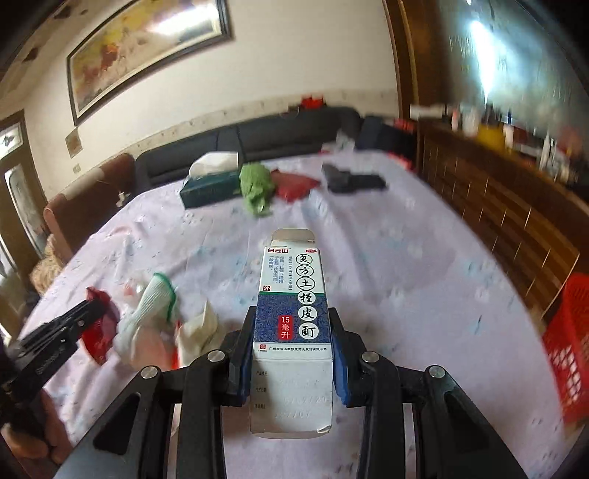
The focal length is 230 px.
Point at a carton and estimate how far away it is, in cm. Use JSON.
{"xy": [291, 395], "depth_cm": 7.9}
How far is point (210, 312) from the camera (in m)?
0.188
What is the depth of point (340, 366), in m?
0.078
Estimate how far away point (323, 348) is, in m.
0.091
